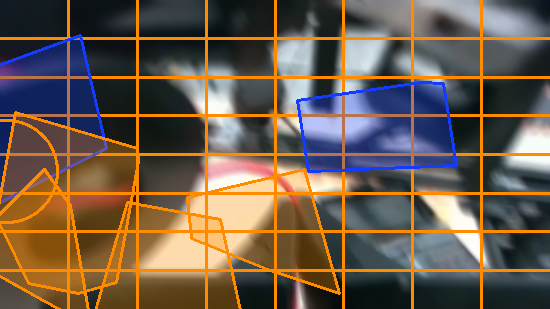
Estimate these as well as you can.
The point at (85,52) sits 6.3 cm from the camera.
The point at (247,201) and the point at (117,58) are 45.5 cm apart.
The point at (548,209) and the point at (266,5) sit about 61.7 cm from each other.
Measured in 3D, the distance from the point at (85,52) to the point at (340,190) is 49.6 cm.
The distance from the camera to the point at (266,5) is 6.8 cm.
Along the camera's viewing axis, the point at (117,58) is 6.8 cm out.
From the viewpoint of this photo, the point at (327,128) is 66.6 cm away.
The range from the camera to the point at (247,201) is 51.2 cm.
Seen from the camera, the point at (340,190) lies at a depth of 52.9 cm.
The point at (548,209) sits 49.7 cm from the camera.
